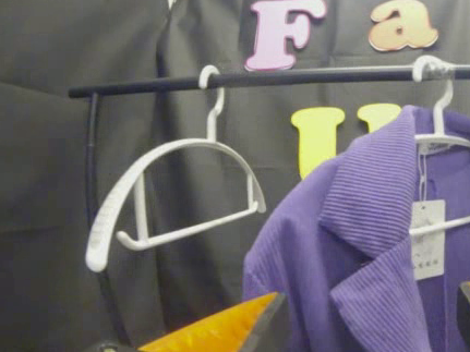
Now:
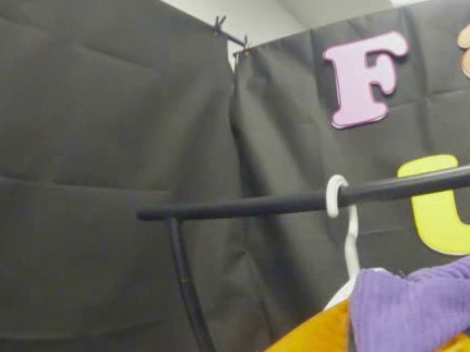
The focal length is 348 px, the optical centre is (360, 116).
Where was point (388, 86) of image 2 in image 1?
[300, 42]
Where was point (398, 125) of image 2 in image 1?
[301, 77]
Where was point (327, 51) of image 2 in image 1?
[255, 4]
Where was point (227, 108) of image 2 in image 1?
[156, 38]
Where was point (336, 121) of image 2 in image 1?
[248, 64]
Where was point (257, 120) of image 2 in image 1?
[180, 55]
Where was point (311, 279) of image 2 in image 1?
[197, 202]
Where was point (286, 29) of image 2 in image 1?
out of view
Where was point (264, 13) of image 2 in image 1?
out of view
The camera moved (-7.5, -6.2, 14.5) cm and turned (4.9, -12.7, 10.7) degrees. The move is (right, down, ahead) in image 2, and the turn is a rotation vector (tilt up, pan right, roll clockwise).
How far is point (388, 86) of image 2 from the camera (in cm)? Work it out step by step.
Same point in image 1: (300, 42)
Lens distortion: too large to triangulate
Depth by eye ≈ 105.4 cm
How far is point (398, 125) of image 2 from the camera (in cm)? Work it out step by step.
Same point in image 1: (301, 77)
Lens distortion: too large to triangulate
Depth by eye ≈ 100.0 cm
